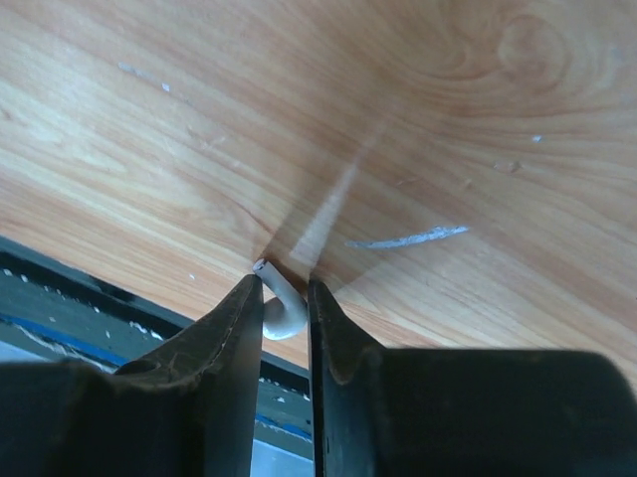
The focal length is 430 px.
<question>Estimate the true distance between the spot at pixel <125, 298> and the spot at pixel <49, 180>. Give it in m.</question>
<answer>Around 0.089 metres</answer>
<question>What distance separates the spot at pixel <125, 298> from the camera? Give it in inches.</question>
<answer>Around 8.2 inches</answer>
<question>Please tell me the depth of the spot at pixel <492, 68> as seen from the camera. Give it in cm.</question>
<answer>Around 7.9 centimetres</answer>
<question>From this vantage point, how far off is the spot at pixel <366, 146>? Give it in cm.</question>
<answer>Around 9.9 centimetres</answer>
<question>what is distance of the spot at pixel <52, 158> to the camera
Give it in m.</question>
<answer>Around 0.127 metres</answer>
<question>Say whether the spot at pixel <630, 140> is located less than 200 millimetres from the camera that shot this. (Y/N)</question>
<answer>Y</answer>
